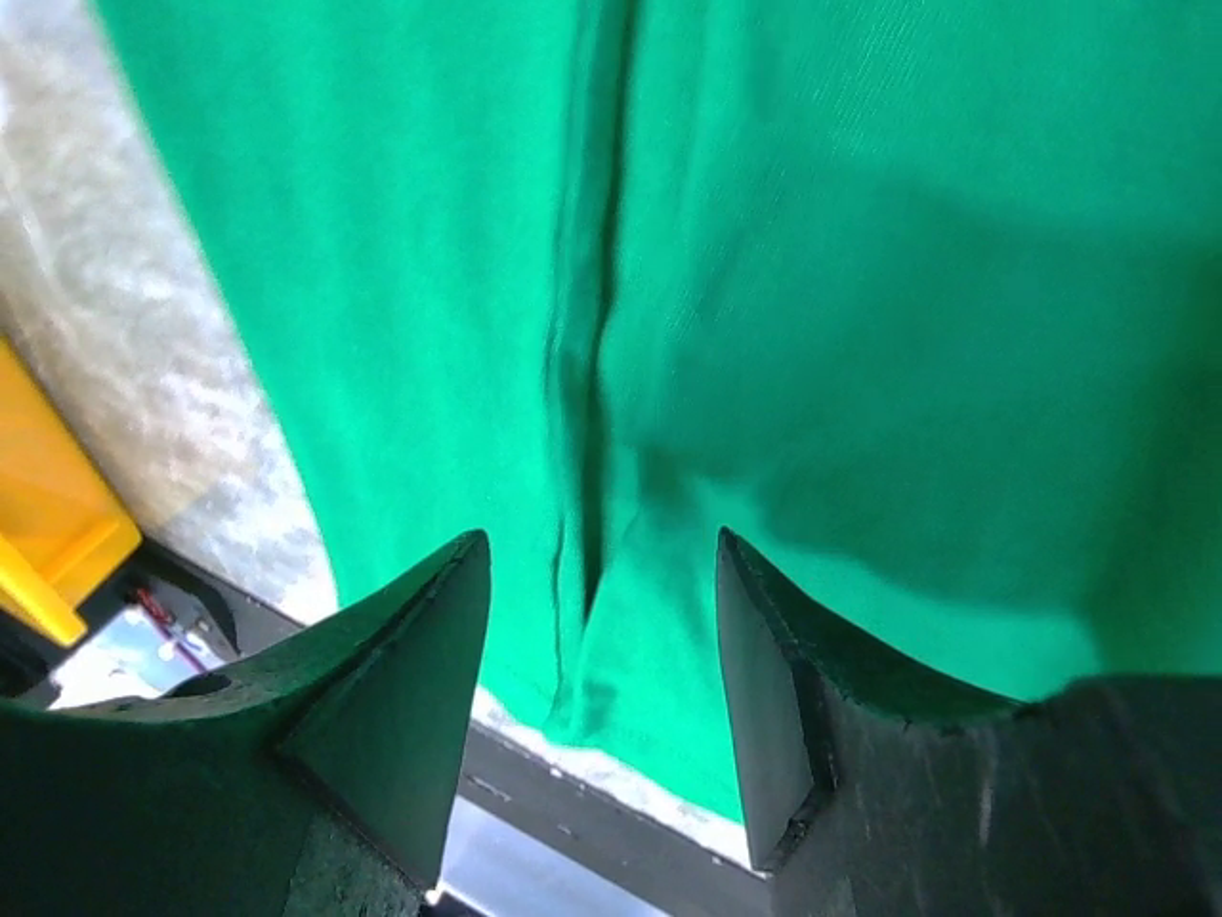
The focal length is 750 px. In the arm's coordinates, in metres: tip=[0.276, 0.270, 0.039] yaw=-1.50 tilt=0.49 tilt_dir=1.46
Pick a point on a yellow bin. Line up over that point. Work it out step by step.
Yellow bin: at (69, 533)
Spot straight below the gripper: (651, 474)
Error right in the image ≈ -0.291 m
Error up in the image ≈ -0.155 m
Image right, in the arm's axes = (cos(yaw), sin(yaw)) = (cos(-1.50), sin(-1.50)) = (0.071, -0.997)
Image up, in the arm's axes = (-sin(yaw), cos(yaw)) = (0.997, 0.071)
Move = error right * image right + error up * image up = -0.291 * (0.071, -0.997) + (-0.155) * (0.997, 0.071) = (-0.175, 0.279) m
Target = tip + move = (0.276, 0.270) + (-0.175, 0.279) = (0.101, 0.549) m
Length of the move = sqrt((-0.175)^2 + 0.279^2) = 0.329 m
Lined up to begin with (within 0.02 m)? 0.329 >= 0.02, so no
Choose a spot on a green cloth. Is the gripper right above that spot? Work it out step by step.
Green cloth: at (846, 281)
Spot straight below the gripper: (651, 474)
Error right in the image ≈ 0.031 m
Error up in the image ≈ 0.057 m
Image right, in the arm's axes = (cos(yaw), sin(yaw)) = (cos(-1.50), sin(-1.50)) = (0.071, -0.997)
Image up, in the arm's axes = (-sin(yaw), cos(yaw)) = (0.997, 0.071)
Move = error right * image right + error up * image up = 0.031 * (0.071, -0.997) + 0.057 * (0.997, 0.071) = (0.059, -0.027) m
Target = tip + move = (0.276, 0.270) + (0.059, -0.027) = (0.335, 0.243) m
Length of the move = sqrt(0.059^2 + (-0.027)^2) = 0.065 m
Lined up (within 0.02 m)? 0.065 >= 0.02, so no
